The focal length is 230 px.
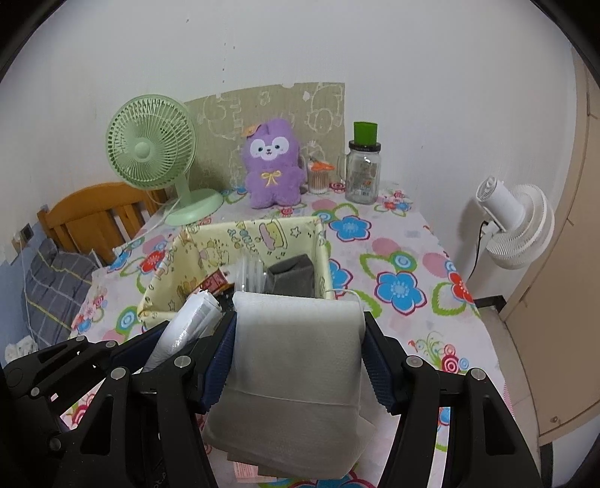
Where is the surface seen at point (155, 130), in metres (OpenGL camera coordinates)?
(-0.270, 0.239, -0.325)

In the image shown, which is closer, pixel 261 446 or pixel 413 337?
pixel 261 446

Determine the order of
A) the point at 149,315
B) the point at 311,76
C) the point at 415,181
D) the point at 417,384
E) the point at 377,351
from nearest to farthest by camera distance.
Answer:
the point at 417,384, the point at 377,351, the point at 149,315, the point at 311,76, the point at 415,181

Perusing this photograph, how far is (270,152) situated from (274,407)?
19.74 inches

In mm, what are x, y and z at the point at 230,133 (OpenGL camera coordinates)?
(-183, 331, -535)

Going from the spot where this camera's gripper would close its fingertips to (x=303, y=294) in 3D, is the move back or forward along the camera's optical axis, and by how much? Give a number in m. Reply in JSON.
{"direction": "forward", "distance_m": 0.145}

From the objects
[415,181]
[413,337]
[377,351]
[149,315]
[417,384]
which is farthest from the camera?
[415,181]

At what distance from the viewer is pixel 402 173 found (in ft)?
1.934

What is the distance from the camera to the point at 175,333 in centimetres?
11.6

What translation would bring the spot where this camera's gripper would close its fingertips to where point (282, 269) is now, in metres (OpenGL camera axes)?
(-0.019, 0.022, -0.138)

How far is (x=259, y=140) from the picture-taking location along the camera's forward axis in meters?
0.488

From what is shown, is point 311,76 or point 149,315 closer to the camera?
point 149,315

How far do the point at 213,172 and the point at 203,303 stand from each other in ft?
1.923

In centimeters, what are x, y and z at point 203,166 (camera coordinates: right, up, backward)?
(-27.6, 26.4, -59.4)

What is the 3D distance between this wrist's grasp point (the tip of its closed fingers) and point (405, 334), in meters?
0.196

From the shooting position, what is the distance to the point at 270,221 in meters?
0.296

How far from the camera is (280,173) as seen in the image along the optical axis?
0.487 metres

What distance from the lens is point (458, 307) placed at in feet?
0.905

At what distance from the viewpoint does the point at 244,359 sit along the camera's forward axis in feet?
0.312

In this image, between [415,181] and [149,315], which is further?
[415,181]

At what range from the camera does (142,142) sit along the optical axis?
327 millimetres

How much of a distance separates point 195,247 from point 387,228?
35.1 cm

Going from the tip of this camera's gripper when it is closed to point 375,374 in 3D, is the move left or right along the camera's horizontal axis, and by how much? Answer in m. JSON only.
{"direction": "right", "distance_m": 0.030}

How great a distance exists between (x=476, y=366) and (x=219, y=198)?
633mm

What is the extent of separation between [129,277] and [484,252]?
3.097ft

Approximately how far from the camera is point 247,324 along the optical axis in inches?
4.12

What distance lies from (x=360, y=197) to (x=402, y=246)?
16.6 centimetres
